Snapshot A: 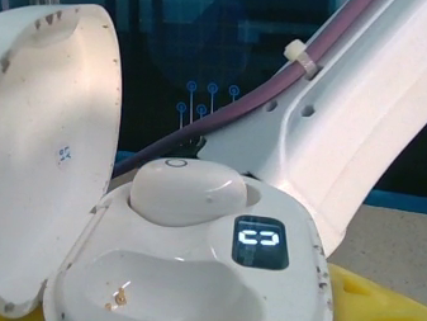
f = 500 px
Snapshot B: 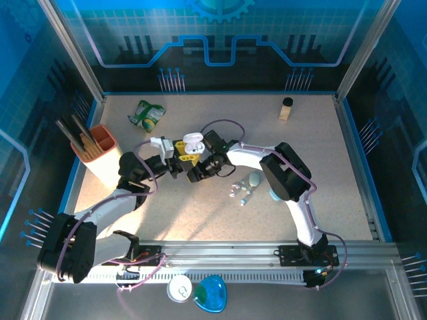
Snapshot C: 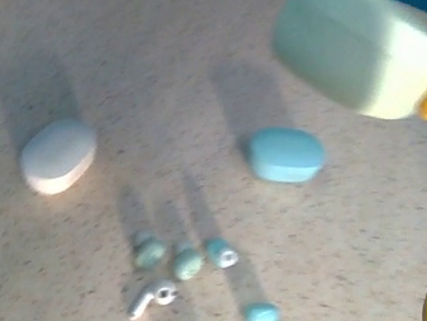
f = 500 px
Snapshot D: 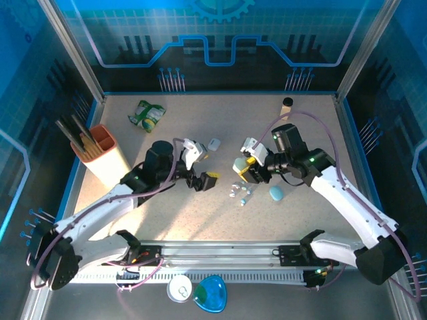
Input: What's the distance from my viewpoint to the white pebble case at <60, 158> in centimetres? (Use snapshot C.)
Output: 33.9
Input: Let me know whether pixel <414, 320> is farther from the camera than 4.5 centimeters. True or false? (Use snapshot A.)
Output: true
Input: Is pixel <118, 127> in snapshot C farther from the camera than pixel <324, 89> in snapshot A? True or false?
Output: true
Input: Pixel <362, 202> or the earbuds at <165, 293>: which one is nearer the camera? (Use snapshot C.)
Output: earbuds at <165, 293>
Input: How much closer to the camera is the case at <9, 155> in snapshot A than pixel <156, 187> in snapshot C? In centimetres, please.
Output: 30.1
